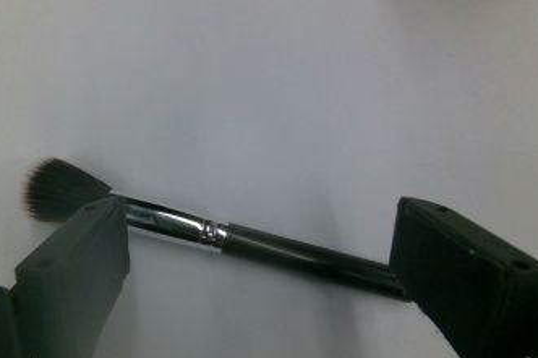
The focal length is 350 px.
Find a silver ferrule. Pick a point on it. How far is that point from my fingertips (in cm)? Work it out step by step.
Where the fingertips would meet: pixel (256, 214), depth ≈ 11.2 cm
Silver ferrule: pixel (151, 217), depth ≈ 13.1 cm
Ahead = object depth - fingertip depth = 13.1 - 11.2 = 1.9 cm
Right of the fingertips ≈ -3.7 cm
Down from the fingertips ≈ 0.2 cm
Straight-line distance = √(ahead² + right² + down²) = √(1.9² + (-3.7)² + 0.2²) = 4.2 cm
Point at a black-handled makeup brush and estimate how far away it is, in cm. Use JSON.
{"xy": [62, 188], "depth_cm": 12.3}
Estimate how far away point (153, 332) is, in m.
0.133
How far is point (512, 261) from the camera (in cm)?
6.3
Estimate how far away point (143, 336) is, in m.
0.133
